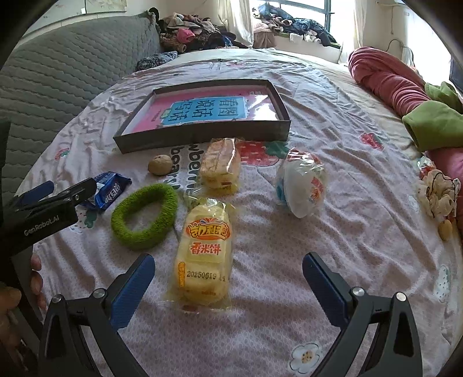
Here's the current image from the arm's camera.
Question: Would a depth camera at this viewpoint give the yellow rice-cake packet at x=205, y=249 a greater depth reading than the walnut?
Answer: no

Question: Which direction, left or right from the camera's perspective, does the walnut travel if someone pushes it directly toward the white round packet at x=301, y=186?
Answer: right

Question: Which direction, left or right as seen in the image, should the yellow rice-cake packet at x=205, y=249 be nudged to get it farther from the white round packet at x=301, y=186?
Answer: left

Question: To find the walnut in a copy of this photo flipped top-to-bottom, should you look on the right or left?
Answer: left

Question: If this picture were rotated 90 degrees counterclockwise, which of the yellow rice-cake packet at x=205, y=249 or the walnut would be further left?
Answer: the walnut

